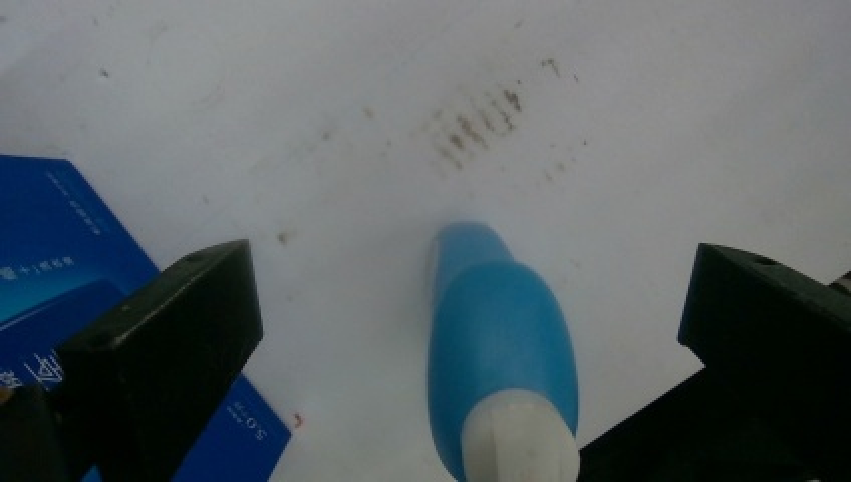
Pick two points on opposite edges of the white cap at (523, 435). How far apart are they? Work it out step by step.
True size ≈ 3.1 cm
Edges: (462, 435), (573, 435)
Apparent size = 573 - 462 = 111 px
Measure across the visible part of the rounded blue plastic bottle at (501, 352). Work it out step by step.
True size ≈ 4.7 cm
Edges: (430, 352), (571, 352)
Apparent size = 571 - 430 = 141 px
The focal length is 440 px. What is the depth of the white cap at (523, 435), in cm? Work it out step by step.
Distance from the camera = focal length × true size / apparent size = 440 × 3.1 / 111 = 12.3 cm
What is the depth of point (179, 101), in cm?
28.5
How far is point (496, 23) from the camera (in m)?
0.279
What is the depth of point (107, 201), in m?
0.293
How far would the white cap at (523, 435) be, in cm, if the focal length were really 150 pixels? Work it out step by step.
Distance from the camera = focal length × true size / apparent size = 150 × 3.1 / 111 = 4.2 cm
